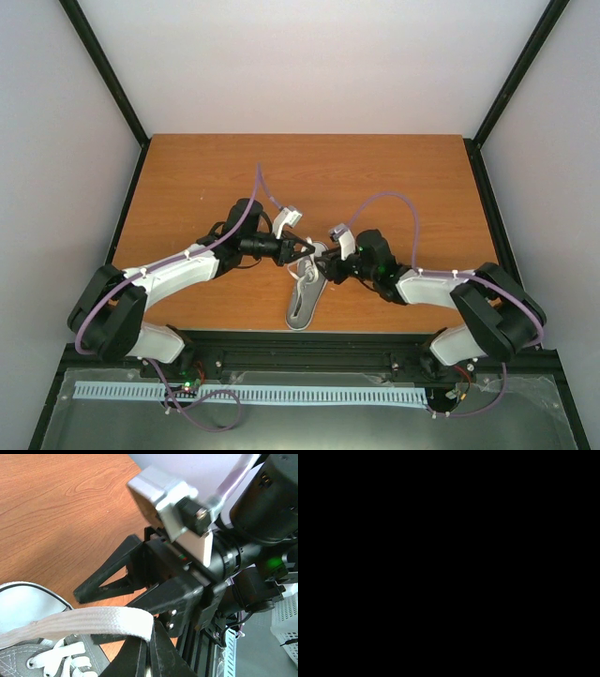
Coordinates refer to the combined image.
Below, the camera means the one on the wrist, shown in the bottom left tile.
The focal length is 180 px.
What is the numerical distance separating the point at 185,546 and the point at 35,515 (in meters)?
0.231

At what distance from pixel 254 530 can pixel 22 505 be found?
0.296 m

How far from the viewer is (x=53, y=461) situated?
0.338 meters

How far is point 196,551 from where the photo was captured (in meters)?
0.148

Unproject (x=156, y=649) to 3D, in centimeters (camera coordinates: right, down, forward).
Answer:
(0.3, 3.0, 6.4)

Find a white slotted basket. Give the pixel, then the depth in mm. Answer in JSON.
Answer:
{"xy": [289, 616], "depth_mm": 574}

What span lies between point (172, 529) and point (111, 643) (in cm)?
18.9

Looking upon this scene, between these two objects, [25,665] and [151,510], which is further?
[25,665]

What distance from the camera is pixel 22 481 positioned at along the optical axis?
276mm

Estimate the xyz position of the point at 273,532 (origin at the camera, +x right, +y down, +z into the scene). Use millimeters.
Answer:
(109, -30, 156)

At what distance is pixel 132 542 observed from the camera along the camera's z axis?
0.560 feet

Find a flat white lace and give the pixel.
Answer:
[83, 621]

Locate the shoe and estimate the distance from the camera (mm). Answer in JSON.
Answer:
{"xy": [28, 658], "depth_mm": 149}

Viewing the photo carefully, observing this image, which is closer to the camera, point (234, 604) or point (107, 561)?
point (107, 561)

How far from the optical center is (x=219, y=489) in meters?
0.117

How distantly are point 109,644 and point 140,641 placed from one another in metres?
0.195

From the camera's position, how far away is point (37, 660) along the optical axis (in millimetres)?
147

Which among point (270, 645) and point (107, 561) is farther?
point (270, 645)

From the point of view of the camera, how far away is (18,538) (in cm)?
23.3

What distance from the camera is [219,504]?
114 mm
